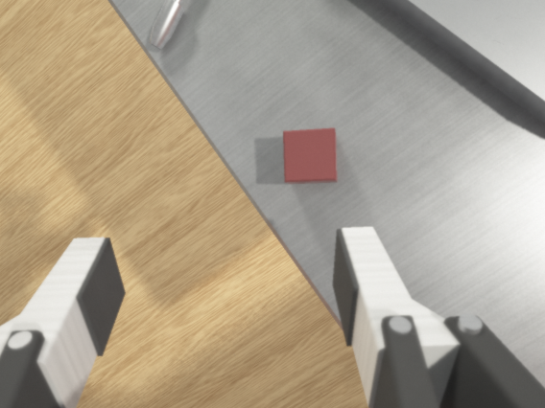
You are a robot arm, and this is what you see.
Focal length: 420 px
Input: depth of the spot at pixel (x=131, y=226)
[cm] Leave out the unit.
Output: 89.2
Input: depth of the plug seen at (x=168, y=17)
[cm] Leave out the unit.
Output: 18.1
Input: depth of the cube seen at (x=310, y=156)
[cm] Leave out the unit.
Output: 15.9
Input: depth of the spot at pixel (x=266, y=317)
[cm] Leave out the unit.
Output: 84.2
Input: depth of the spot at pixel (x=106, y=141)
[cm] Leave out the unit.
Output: 90.1
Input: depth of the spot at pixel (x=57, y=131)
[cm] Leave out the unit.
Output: 92.1
